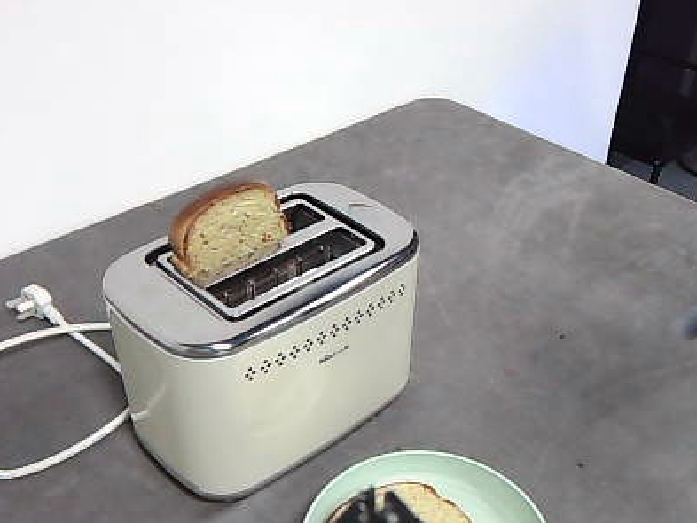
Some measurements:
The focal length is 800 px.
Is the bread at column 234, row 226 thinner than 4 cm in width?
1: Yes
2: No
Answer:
2
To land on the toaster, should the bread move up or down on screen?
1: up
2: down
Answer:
2
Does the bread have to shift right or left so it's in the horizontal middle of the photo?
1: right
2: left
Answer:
1
